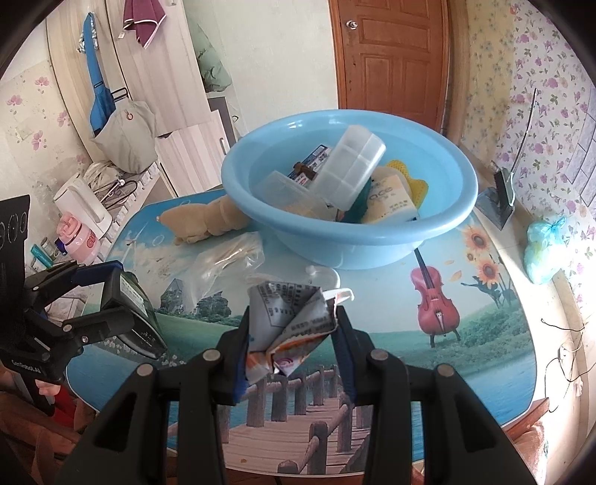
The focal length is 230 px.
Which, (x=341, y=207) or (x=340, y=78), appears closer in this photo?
(x=341, y=207)

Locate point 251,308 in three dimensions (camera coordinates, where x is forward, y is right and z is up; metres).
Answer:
(0.101, -0.020, -0.026)

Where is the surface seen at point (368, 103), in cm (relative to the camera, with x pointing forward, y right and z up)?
(132.4, 52.6, 105.4)

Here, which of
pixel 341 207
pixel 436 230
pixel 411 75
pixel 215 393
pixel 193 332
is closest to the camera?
pixel 215 393

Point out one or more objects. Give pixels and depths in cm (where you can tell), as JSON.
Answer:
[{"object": "crumpled printed packet", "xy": [287, 321], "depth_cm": 9.9}, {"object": "clear compartment box", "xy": [350, 172]}, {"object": "pale blue bag", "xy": [544, 246]}, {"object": "black scraper", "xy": [499, 202]}, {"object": "light blue basin", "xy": [335, 246]}]

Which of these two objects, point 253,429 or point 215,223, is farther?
point 215,223

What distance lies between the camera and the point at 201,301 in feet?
0.720

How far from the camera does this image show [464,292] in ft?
0.603

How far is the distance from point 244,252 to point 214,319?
0.084 metres

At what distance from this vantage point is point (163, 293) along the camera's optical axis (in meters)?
0.232

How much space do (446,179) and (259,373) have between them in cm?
23.7

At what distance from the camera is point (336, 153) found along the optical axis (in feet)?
0.476

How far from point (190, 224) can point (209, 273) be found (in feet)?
0.205

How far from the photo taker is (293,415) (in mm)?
142

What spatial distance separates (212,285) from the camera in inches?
9.07

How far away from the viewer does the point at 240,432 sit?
0.134 metres

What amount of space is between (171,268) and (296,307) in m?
0.215

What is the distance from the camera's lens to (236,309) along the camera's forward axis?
0.684 ft
